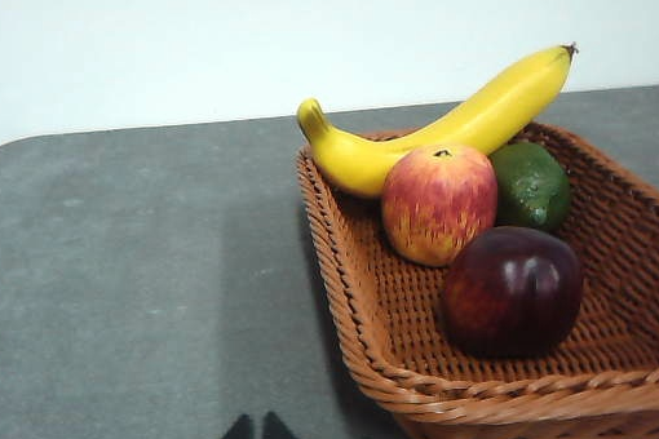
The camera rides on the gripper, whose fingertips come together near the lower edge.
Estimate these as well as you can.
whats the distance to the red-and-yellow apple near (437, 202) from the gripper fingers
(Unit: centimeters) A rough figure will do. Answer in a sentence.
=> The distance from the fingertips to the red-and-yellow apple near (437, 202) is 25 centimeters.
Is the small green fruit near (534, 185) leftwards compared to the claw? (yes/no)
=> No
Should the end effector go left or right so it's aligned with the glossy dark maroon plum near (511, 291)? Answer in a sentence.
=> The glossy dark maroon plum near (511, 291) lies to the gripper's right.
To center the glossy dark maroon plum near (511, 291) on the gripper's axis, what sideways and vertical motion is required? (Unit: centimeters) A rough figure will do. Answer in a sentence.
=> The sideways and vertical offset from the gripper's axis to the glossy dark maroon plum near (511, 291) is 11 centimeters to the right and 2 centimeters down.
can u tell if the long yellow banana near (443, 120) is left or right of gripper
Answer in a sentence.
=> For alignment with the long yellow banana near (443, 120), the direction of travel is right.
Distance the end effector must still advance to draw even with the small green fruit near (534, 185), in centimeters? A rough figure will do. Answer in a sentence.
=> In the gripper's forward direction, the gap from the tips to the small green fruit near (534, 185) measures 25 centimeters.
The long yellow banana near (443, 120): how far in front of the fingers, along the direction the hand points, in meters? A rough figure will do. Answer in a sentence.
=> Along the tool axis, the long yellow banana near (443, 120) sits beyond the tool tip by 0.32 meters.
